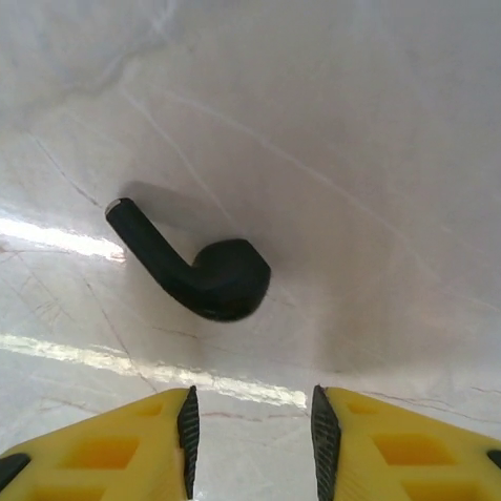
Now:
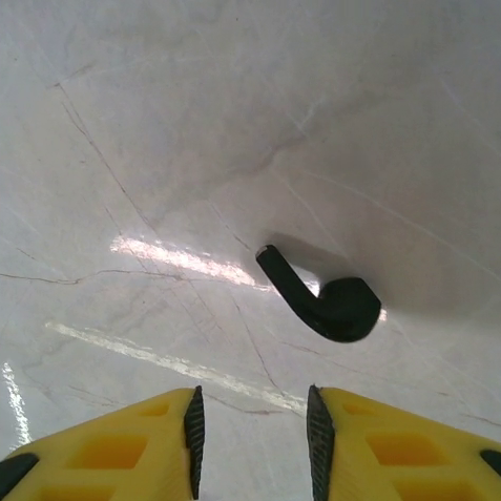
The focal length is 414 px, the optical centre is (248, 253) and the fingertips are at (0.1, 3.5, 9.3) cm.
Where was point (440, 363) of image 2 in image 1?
[336, 338]
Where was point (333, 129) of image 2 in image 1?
[204, 33]
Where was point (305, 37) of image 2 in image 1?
out of view
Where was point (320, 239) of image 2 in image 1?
[192, 189]
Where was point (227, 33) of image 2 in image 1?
out of view
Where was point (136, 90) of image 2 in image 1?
out of view
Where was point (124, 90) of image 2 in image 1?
out of view
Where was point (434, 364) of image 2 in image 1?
[329, 339]
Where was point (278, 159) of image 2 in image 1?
[130, 73]
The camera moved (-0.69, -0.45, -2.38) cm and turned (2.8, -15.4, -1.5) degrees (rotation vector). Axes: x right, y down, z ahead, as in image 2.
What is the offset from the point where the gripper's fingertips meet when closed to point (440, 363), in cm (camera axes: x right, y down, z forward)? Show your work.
Same point in image 1: (336, 338)
Lens distortion: small
With the camera's turn undone = (336, 338) rotated by (-2.8, 15.4, 1.5) degrees = (462, 373)
Disparity in x = 462 - 440 = 22 px
Pixels from centre = 462 - 248 = 214 px
Depth = (focal length * move right - pixels from centre * move ahead) / disparity = (414 * (-0.69) - 214 * (-2.38)) / 22 = (-285.66 - (-509.32)) / 22 = 223.66 / 22 = 10.2 cm
Right of the camera = (x - centre x) * depth / focal length = (440 - 248) * 10.2 / 414 = 4.7 cm
Down from the camera = (y - centre y) * depth / focal length = (363 - 253) * 10.2 / 414 = 2.7 cm
Offset = (right, down, depth) - fingertips = (4.7, 2.7, 10.2) - (0.1, 3.5, 9.3) = (4.6, -0.8, 0.9) cm
Would the fingertips close on that exact spot? maybe
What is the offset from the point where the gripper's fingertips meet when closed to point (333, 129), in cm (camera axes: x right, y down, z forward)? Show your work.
Same point in image 1: (204, 33)
Lens distortion: small
With the camera's turn undone = (204, 33) rotated by (-2.8, 15.4, 1.5) degrees = (321, 57)
Disparity in y = 57 - 129 = -72 px
Pixels from centre = 57 - 253 = -196 px
Depth = (focal length * move down - pixels from centre * move ahead) / disparity = (414 * (-0.45) - (-196) * (-2.38)) / (-72) = (-186.3 - 466.48) / (-72) = -652.78 / (-72) = 9.1 cm
Right of the camera = (x - centre x) * depth / focal length = (333 - 248) * 9.1 / 414 = 1.9 cm
Down from the camera = (y - centre y) * depth / focal length = (129 - 253) * 9.1 / 414 = -2.7 cm
Offset = (right, down, depth) - fingertips = (1.9, -2.7, 9.1) - (0.1, 3.5, 9.3) = (1.8, -6.2, -0.2) cm
Would the fingertips close on that exact spot? no
